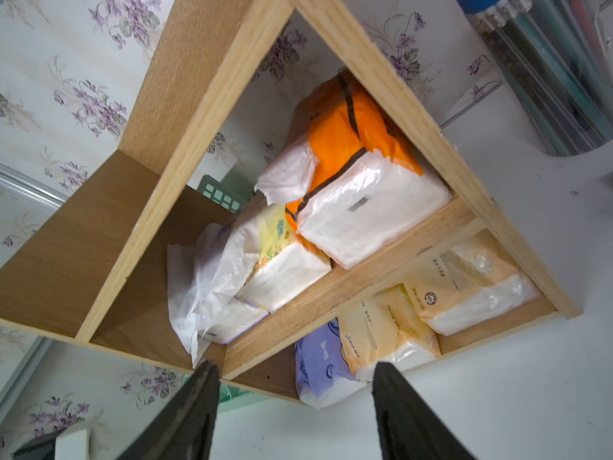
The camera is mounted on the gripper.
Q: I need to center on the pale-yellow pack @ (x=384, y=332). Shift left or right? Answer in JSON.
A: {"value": "right"}
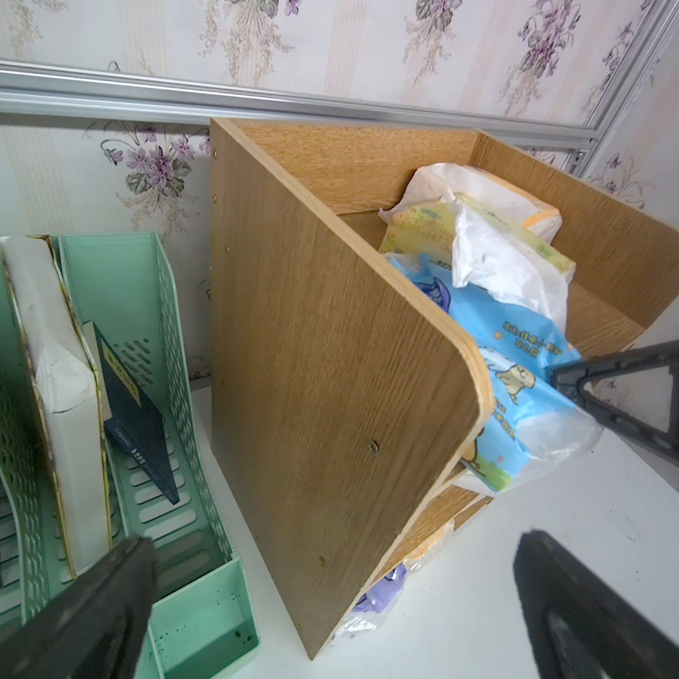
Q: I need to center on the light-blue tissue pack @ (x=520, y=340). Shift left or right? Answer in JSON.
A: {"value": "right"}
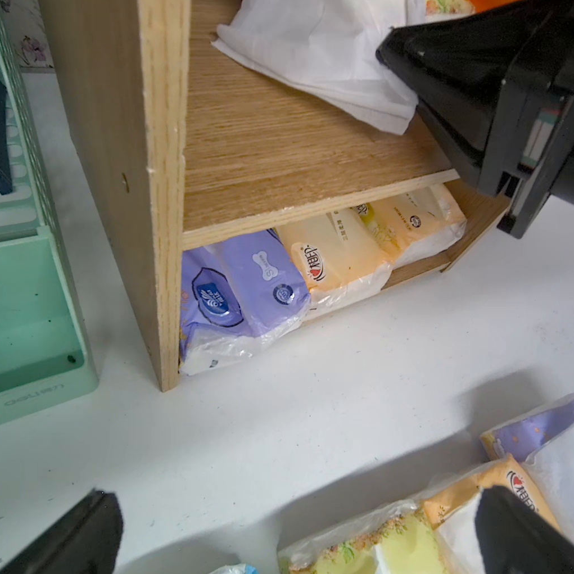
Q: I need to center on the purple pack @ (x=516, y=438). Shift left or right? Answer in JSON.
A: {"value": "right"}
